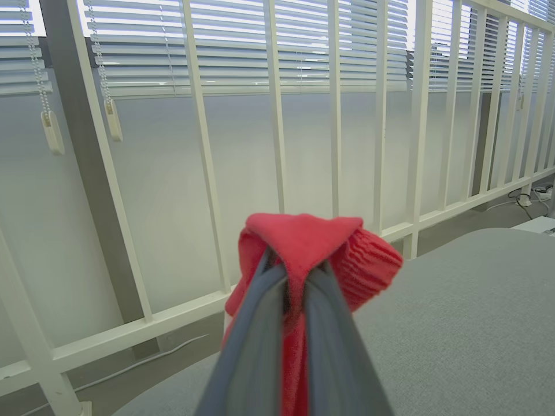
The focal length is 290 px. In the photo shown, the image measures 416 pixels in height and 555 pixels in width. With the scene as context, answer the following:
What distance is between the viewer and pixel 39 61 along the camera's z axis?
0.494 metres

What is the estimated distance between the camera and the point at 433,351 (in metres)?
0.330

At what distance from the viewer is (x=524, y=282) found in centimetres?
43.7

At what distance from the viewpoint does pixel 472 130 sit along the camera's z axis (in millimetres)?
1176

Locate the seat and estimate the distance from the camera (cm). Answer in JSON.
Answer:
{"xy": [491, 323], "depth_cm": 36.3}

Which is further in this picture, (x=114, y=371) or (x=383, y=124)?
(x=383, y=124)

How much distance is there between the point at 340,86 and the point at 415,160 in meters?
0.381

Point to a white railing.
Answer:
[208, 174]

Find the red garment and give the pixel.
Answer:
(307,242)

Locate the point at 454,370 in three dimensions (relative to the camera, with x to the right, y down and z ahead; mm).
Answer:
(196, 180, 303)

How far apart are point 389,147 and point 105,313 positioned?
0.952 m

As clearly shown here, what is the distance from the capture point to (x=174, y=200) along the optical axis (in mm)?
736

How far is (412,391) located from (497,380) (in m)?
0.096

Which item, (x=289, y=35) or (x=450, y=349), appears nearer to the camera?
(x=450, y=349)

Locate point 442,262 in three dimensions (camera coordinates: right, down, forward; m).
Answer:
(0.299, 0.098, 0.504)

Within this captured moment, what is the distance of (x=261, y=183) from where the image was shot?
2.742 feet

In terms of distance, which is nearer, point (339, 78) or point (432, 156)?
point (339, 78)

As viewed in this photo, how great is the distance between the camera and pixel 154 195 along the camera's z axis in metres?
0.722

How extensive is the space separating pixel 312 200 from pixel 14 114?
737 millimetres

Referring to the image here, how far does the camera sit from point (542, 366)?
298mm
